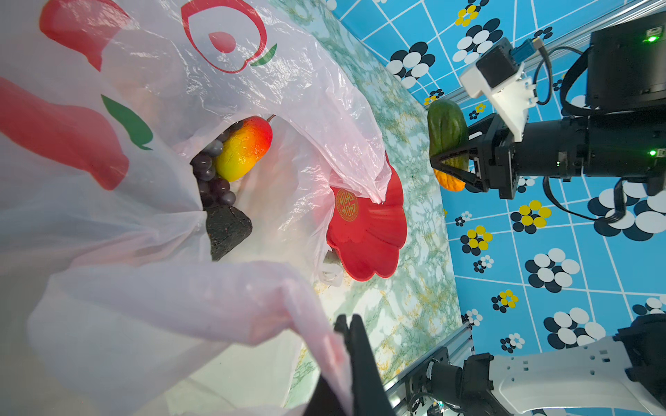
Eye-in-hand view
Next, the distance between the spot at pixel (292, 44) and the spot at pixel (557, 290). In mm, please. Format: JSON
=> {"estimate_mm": 825}
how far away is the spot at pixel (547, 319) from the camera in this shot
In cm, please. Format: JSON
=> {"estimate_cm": 63.0}
